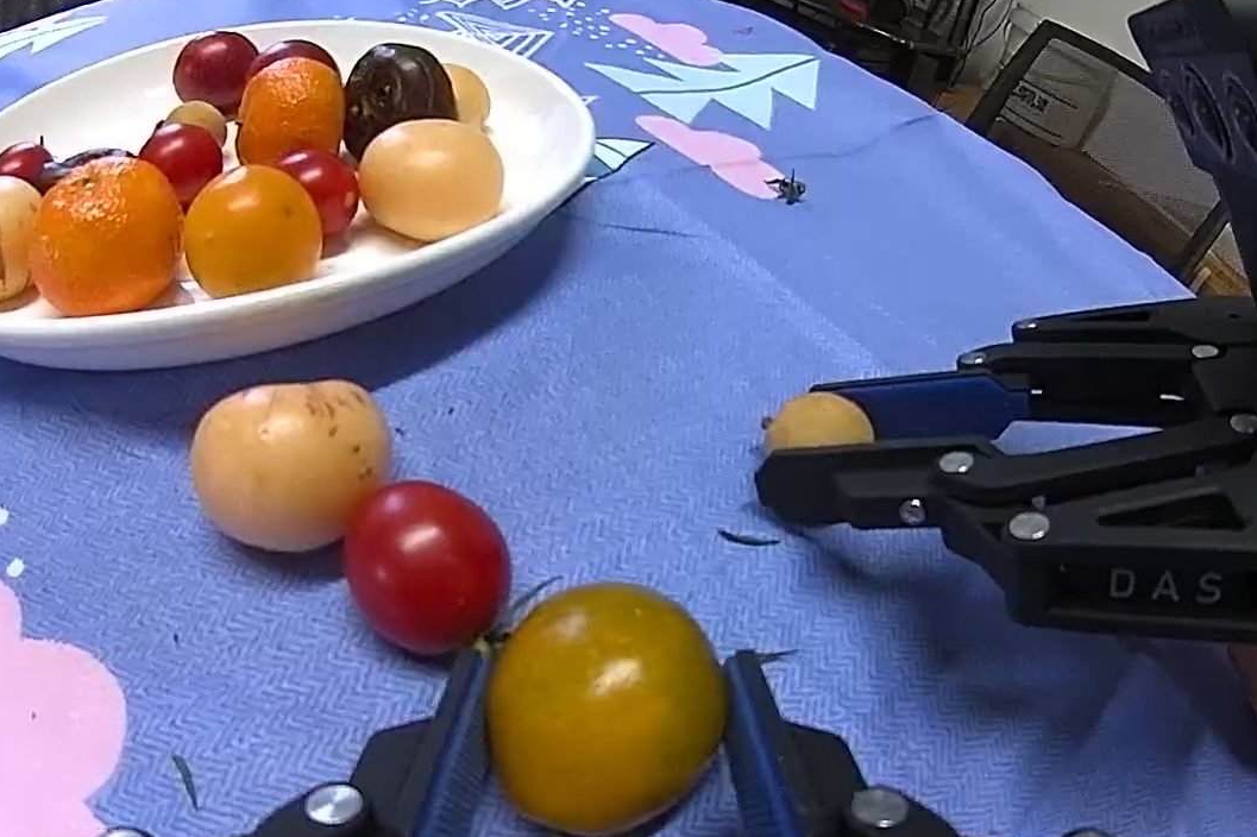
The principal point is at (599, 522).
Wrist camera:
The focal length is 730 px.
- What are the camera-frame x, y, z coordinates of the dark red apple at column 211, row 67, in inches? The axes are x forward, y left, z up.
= (9.3, 6.5, 6.8)
